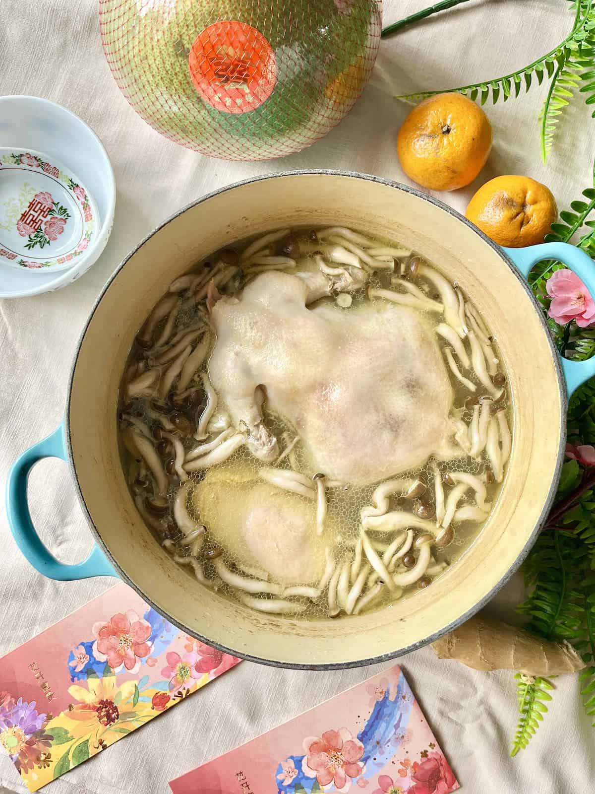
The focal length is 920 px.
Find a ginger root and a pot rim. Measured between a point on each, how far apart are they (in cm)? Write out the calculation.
Ginger root: pixel (506, 649), depth: about 58.9 cm
Pot rim: pixel (547, 498), depth: about 51.7 cm
Gap in the image plane: about 10.5 cm
Depth gap = 58.9 - 51.7 = 7.2 cm
Straight-line distance = sqrt(gap in the image plane^2 + depth gap^2) = sqrt(10.5^2 + 7.2^2) = 12.7 cm
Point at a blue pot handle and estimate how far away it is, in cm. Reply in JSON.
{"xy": [27, 526], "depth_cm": 52.7}
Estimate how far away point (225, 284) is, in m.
0.599
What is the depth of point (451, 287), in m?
0.598
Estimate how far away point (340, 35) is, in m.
0.536
